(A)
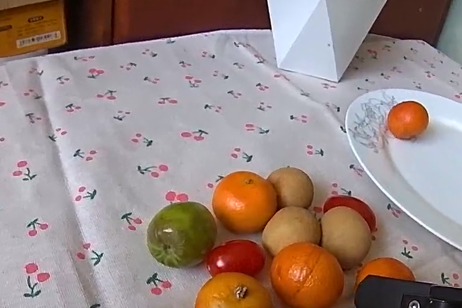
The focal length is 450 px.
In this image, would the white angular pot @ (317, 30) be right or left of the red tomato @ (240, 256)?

right

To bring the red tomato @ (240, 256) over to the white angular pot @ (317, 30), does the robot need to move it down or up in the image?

up

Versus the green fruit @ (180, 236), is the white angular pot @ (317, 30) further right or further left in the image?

right

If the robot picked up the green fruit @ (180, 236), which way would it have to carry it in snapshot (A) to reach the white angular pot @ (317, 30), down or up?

up

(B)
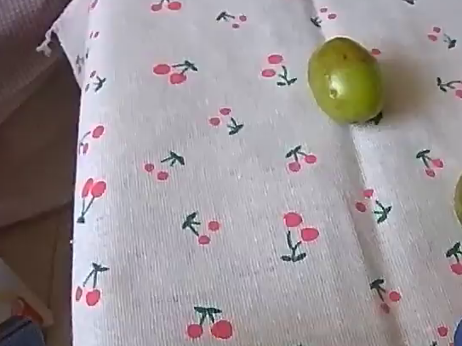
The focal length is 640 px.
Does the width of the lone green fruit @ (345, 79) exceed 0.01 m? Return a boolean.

true

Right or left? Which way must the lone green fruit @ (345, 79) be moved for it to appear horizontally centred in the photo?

left

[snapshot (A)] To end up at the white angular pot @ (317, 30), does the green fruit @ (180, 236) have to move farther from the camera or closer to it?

farther

